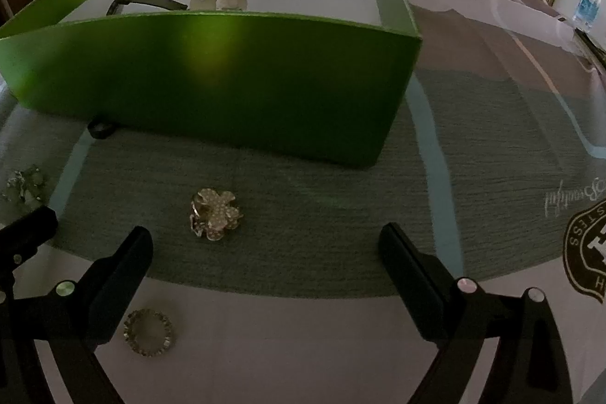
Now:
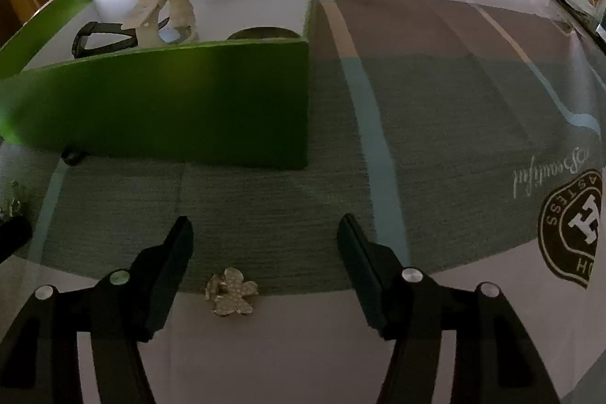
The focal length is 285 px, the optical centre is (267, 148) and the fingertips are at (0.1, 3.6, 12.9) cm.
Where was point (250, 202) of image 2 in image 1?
[315, 199]
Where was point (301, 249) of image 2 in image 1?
[367, 252]
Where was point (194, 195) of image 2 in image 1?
[251, 185]
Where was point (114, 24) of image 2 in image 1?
out of view
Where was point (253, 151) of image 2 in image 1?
[325, 145]
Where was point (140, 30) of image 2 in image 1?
[194, 4]
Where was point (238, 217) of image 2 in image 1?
[301, 213]
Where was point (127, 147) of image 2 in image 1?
[173, 125]
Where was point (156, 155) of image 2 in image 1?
[207, 137]
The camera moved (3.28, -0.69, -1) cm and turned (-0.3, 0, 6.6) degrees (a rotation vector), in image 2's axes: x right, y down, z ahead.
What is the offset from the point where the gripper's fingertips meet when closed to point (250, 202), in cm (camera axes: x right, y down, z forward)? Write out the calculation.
In image 1: (315, 199)
Lens distortion: small
With the camera's turn undone = (315, 199) rotated by (0.3, 0, -6.6) degrees = (320, 192)
Disparity in x = 320 - 250 = 70 px
Pixels from centre = 320 - 267 = 53 px
Depth = (focal length * move right - pixels from centre * move ahead) / disparity = (285 * 3.28 - 53 * (-1)) / 70 = (934.8 - (-53)) / 70 = 987.8 / 70 = 14.1 cm
Right of the camera = (x - centre x) * depth / focal length = (250 - 267) * 14.1 / 285 = -0.8 cm
Down from the camera = (y - centre y) * depth / focal length = (202 - 148) * 14.1 / 285 = 2.7 cm
Offset = (right, down, depth) - fingertips = (-0.8, 2.7, 14.1) - (0.1, 3.6, 12.9) = (-0.9, -0.9, 1.2) cm
Between the fingers? maybe
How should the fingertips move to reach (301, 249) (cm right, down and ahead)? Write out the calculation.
In image 1: (367, 252)
Lens distortion: too large to triangulate
Depth by eye ~ 12.3 cm
Right of the camera ~ 1.6 cm
Down from the camera ~ 4.6 cm
Offset = (right, down, depth) - fingertips = (1.6, 4.6, 12.3) - (0.1, 3.6, 12.9) = (1.5, 1.0, -0.6) cm
Between the fingers? yes
